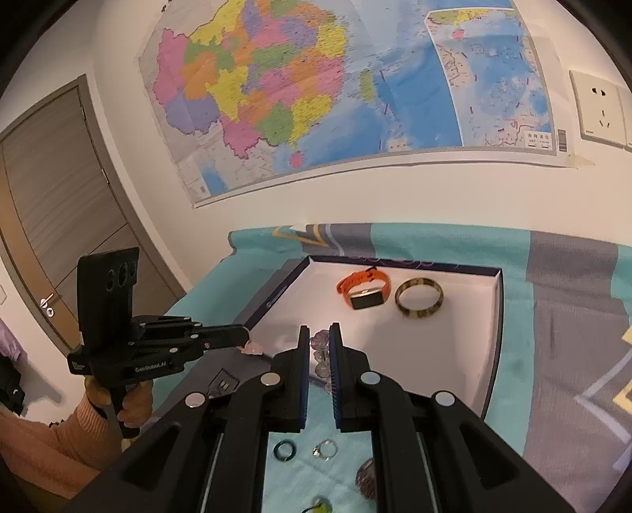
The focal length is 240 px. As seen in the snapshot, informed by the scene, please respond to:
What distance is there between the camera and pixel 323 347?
0.137 metres

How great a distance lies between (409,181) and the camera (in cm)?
31.6

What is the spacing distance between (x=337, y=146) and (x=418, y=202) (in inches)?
5.93

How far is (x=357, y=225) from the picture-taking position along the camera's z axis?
1.331 feet

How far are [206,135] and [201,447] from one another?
2.045 ft

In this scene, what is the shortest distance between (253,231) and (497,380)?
57.0 centimetres

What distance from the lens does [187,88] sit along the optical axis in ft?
1.302

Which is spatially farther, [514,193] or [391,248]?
[391,248]

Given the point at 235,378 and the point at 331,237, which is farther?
the point at 331,237

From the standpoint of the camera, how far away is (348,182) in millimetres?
376

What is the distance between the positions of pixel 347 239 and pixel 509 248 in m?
0.270

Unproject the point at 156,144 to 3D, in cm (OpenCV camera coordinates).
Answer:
(-57.6, -46.1, 63.5)

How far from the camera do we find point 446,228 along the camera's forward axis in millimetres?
313

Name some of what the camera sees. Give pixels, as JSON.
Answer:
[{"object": "dark ring", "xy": [284, 450]}, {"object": "crystal beads", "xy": [321, 355]}, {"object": "silver ring", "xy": [326, 448]}]

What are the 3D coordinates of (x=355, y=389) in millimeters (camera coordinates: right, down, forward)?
(13, 40, 76)

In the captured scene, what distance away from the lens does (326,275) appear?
1.284 feet

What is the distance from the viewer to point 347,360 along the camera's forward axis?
91 mm

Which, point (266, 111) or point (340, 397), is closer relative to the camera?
point (340, 397)
